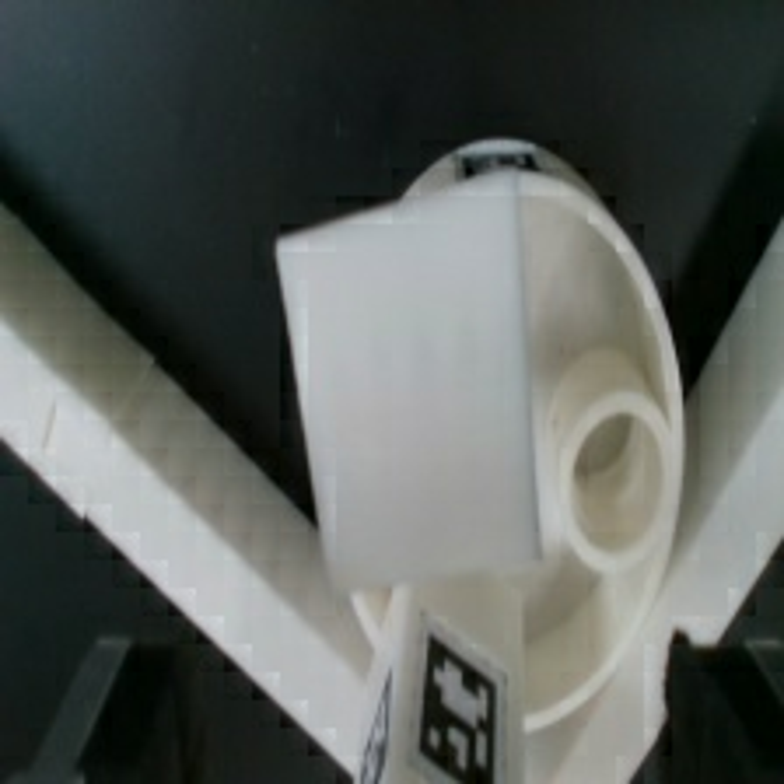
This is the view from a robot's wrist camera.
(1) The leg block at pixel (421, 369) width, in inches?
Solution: 1.3 in
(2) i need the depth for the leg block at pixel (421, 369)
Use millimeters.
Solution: 81 mm
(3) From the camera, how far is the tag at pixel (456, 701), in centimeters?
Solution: 13.8 cm
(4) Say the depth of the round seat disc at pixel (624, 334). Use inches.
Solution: 6.4 in
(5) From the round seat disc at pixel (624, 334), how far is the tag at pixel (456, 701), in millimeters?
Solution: 78 mm
